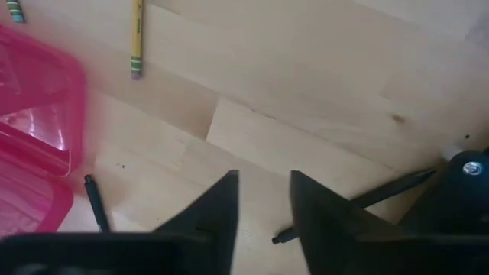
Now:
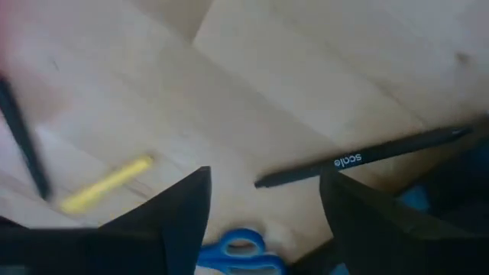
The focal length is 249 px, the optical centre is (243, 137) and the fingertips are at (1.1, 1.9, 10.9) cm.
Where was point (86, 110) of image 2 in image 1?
[144, 194]
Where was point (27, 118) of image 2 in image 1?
[106, 204]
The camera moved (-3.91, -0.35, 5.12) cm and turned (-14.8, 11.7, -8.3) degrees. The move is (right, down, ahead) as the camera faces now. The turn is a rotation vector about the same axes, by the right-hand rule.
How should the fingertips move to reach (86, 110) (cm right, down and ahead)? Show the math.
Match in image 1: (144, 194)
Lens distortion: small
With the camera's turn undone = (144, 194) rotated by (14.8, -11.7, 8.3) degrees = (78, 111)
Shift in x = 78 - 86 = -8 px, too small to triangulate
Depth by eye: about 19.0 cm
Right of the camera = (x - centre x) * depth / focal length = (86 - 243) * 19.0 / 249 = -12.0 cm
Down from the camera = (y - centre y) * depth / focal length = (110 - 137) * 19.0 / 249 = -2.1 cm
Offset = (right, down, depth) - fingertips = (-12.0, -2.1, 19.0) - (1.1, 1.9, 10.9) = (-13.1, -4.0, 8.1) cm
If I closed now, would that point be between the fingertips? no
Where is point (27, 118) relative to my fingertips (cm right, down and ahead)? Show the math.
Match in image 1: (106, 204)
Lens distortion: small
With the camera's turn undone = (106, 204) rotated by (14.8, -11.7, 8.3) degrees = (31, 116)
Shift in x = 31 - 27 = 4 px, too small to triangulate
Depth by eye: about 20.3 cm
Right of the camera: about -17.9 cm
Down from the camera: about -1.5 cm
Offset = (right, down, depth) - fingertips = (-17.9, -1.5, 20.3) - (1.1, 1.9, 10.9) = (-19.0, -3.4, 9.4) cm
If I closed now, would that point be between the fingertips? no
